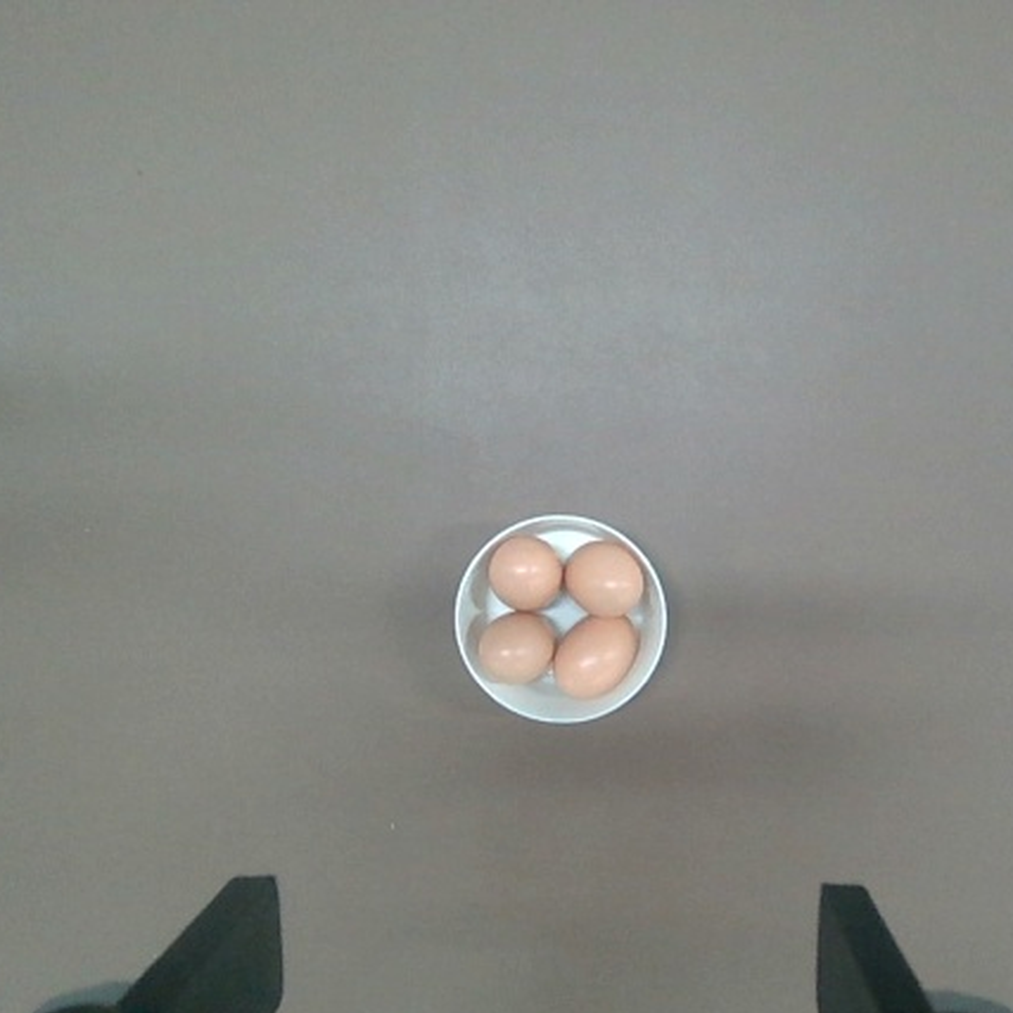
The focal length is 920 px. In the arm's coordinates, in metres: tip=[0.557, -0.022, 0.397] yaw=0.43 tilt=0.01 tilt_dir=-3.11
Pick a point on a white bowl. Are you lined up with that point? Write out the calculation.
White bowl: pixel (542, 701)
Where the gripper would land: (596, 608)
Offset right in the image ≈ -0.032 m
Offset up in the image ≈ -0.055 m
Image right, in the arm's axes = (cos(yaw), sin(yaw)) = (cos(0.43), sin(0.43)) = (0.909, 0.417)
Image up, in the arm's axes = (-sin(yaw), cos(yaw)) = (-0.417, 0.909)
Move = offset right × image right + offset up × image up = -0.032 × (0.909, 0.417) + (-0.055) × (-0.417, 0.909) = (-0.006, -0.063) m
Goal = tip + move = (0.557, -0.022) + (-0.006, -0.063) = (0.551, -0.085) m
Distance to move = √((-0.006)² + (-0.063)²) = 0.063 m
Lined up (within 0.02 m)? 0.063 ≥ 0.02, so no
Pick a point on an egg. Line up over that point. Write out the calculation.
Egg: pixel (594, 658)
Where the gripper would land: (596, 608)
Offset right in the image ≈ -0.001 m
Offset up in the image ≈ -0.029 m
Image right, in the arm's axes = (cos(yaw), sin(yaw)) = (cos(0.43), sin(0.43)) = (0.909, 0.417)
Image up, in the arm's axes = (-sin(yaw), cos(yaw)) = (-0.417, 0.909)
Move = offset right × image right + offset up × image up = -0.001 × (0.909, 0.417) + (-0.029) × (-0.417, 0.909) = (0.011, -0.027) m
Goal = tip + move = (0.557, -0.022) + (0.011, -0.027) = (0.568, -0.049) m
Distance to move = √(0.011² + (-0.027)²) = 0.029 m
Lined up before the move (within 0.02 m)? 0.029 ≥ 0.02, so no
